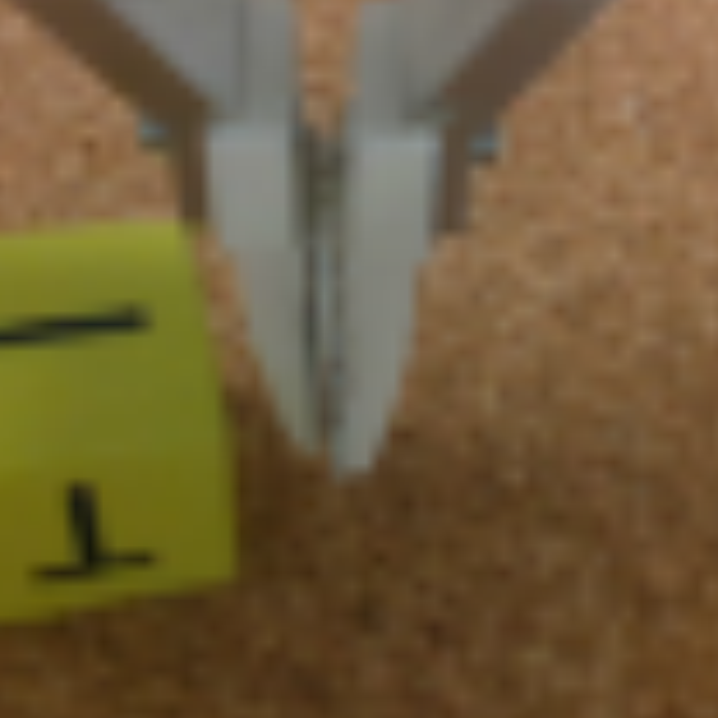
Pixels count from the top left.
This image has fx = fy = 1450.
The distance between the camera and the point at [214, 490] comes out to 173 millimetres.
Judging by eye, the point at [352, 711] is 171 millimetres from the camera.
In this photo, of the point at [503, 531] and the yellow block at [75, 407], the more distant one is the point at [503, 531].
